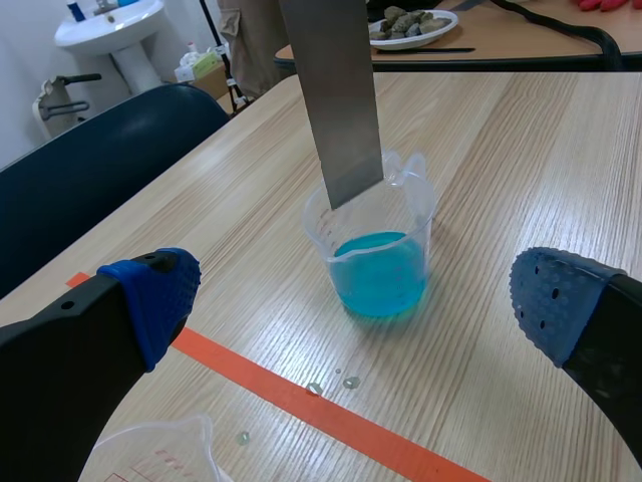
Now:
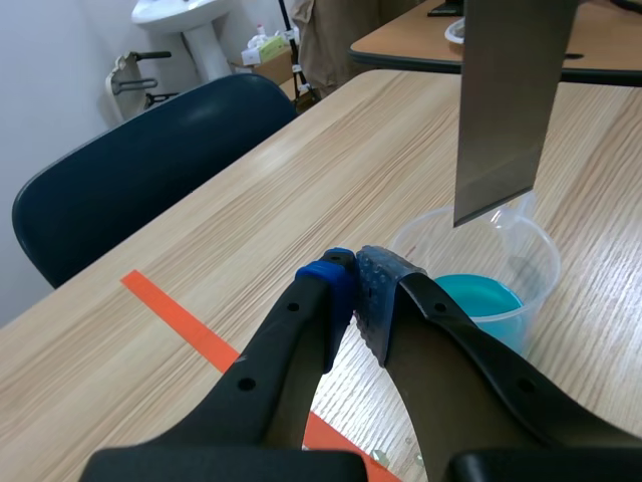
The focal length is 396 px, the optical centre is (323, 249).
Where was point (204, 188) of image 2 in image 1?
[143, 192]
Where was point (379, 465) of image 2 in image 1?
[314, 394]
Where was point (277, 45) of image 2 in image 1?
[210, 61]
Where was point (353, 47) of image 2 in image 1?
[278, 55]
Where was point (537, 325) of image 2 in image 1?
[439, 266]
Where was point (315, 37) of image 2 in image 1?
[245, 49]
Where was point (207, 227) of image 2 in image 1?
[148, 226]
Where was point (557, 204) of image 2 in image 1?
[454, 170]
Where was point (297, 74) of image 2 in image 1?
[232, 88]
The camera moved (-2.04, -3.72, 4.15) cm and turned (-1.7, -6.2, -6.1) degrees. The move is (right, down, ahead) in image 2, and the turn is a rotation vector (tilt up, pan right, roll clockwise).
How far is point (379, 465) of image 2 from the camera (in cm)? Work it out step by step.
In image 1: (314, 394)
Lens distortion: small
Without the rotation = (314, 394) rotated by (1.7, 6.2, 6.1) degrees = (342, 382)
Parallax in y = 382 − 465 = -83 px
Pixels from centre = 382 − 249 = 133 px
Depth = (focal length × move down − pixels from centre × move ahead) / parallax = (396 × (-3.72) − 133 × 4.15) / (-83) = (-1473.12 − 551.95) / (-83) = -2025.07 / (-83) = 24.4 cm
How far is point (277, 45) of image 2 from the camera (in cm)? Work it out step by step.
In image 1: (210, 61)
Lens distortion: small
Without the rotation = (210, 61) rotated by (1.7, 6.2, 6.1) degrees = (275, 42)
Parallax in y = 42 − 45 = -3 px, too small to triangulate
Depth by eye ≈ 191.0 cm
